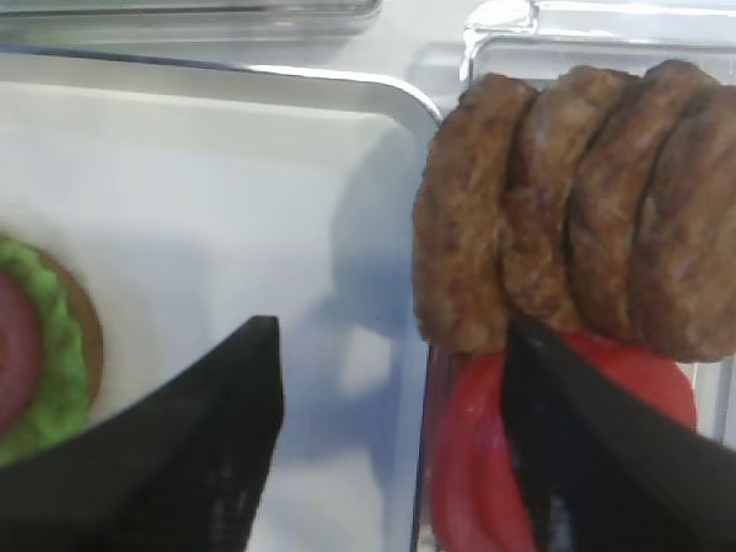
If the robot picked up the red tomato slice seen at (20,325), it would carry it to the brown patty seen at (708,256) by moving it to the right in the frame.
The horizontal direction the hamburger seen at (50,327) must move in the image to reach the brown patty is right.
